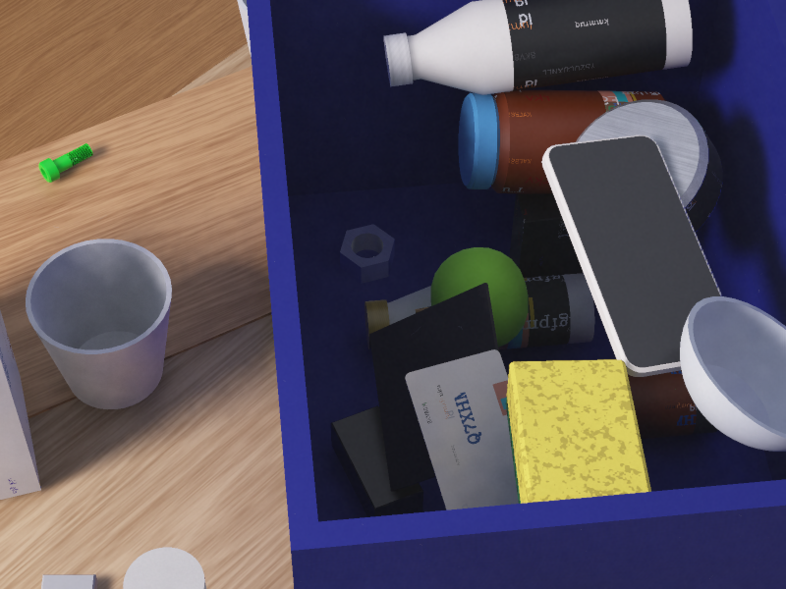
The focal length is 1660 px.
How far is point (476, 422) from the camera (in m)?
0.88
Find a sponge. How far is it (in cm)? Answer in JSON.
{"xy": [574, 430], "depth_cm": 79.9}
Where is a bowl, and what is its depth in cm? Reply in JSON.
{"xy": [739, 368], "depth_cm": 84.9}
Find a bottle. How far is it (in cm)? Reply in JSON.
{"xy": [542, 43], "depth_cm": 95.1}
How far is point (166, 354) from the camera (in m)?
1.04
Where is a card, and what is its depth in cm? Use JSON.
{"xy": [467, 429], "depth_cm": 88.2}
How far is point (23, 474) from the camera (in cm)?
95.9
